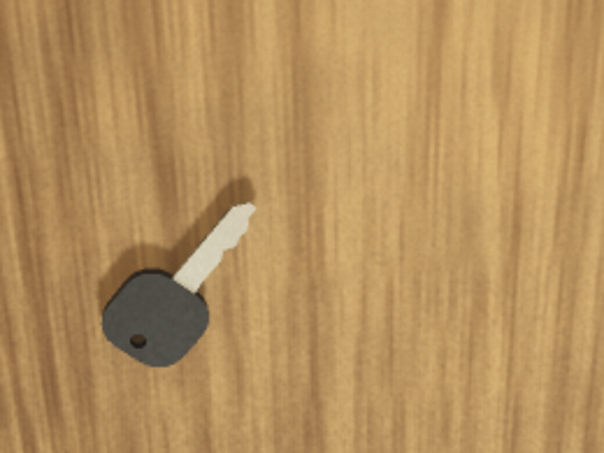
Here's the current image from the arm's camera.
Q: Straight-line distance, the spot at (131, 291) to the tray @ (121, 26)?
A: 61mm.
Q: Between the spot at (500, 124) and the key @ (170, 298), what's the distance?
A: 82mm.
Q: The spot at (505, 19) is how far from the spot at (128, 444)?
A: 133mm.
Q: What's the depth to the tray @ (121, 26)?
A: 217mm.
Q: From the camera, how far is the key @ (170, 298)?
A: 241mm.
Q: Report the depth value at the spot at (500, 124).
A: 236mm.
